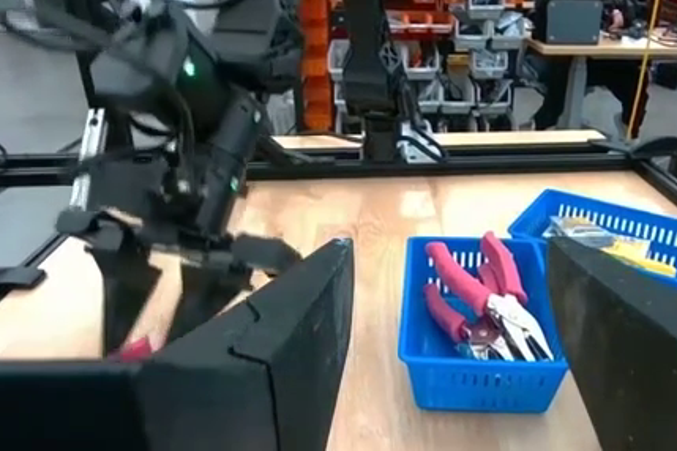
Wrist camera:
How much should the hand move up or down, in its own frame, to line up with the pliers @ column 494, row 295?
0.161 metres down
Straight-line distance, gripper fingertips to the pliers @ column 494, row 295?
0.277 metres
